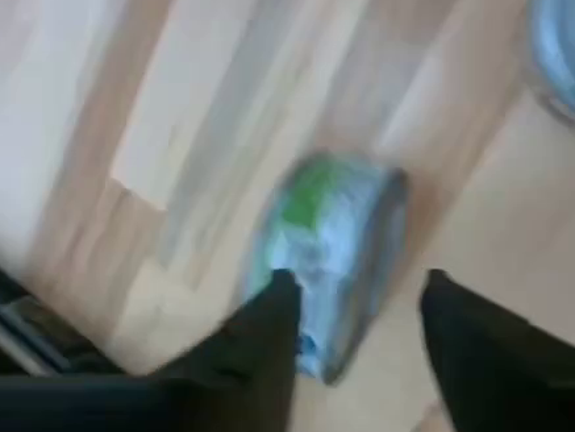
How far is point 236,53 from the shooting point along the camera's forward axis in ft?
0.72

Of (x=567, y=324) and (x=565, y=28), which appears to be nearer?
(x=565, y=28)

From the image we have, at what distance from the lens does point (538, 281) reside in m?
0.18

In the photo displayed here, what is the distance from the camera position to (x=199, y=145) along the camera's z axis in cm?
23.6

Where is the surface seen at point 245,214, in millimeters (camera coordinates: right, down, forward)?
(-22, -1, 232)

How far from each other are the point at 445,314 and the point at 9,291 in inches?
12.00

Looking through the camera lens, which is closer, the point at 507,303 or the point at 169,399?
the point at 169,399

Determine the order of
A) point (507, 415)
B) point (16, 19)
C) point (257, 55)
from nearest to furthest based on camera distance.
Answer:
point (507, 415) < point (257, 55) < point (16, 19)

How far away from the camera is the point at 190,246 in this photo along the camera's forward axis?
0.25 m

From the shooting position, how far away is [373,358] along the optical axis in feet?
0.71

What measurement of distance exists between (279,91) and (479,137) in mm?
99

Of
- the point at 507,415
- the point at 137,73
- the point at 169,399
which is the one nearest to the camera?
the point at 169,399

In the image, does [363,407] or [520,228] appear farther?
[363,407]

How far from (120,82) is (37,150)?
0.08m

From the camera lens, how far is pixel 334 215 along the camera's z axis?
139 millimetres

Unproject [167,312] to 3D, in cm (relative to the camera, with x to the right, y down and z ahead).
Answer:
(-7.1, 5.8, 26.0)

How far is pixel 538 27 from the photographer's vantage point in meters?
0.14

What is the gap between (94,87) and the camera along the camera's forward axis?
257mm

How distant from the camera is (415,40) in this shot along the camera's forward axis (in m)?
0.19

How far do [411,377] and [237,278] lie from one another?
10.5cm

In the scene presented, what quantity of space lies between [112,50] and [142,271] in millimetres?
128

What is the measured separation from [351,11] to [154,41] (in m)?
0.11

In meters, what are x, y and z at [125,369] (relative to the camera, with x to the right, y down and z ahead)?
(-0.103, 0.098, 0.278)
